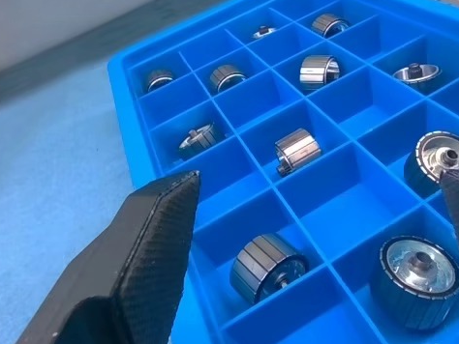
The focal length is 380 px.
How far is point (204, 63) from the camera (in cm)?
37.6
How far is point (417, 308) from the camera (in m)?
0.149
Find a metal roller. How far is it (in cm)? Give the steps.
Location: (267, 265)
Opposite edges: (240, 294), (290, 245)
Apparent size = √((290 − 240)² + (294 − 245)²) = 70 px
Real size ≈ 3.2 cm
Distance from the camera = focal length × real size / apparent size = 380 × 3.2 / 70 = 17.4 cm
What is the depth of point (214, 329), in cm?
14.5
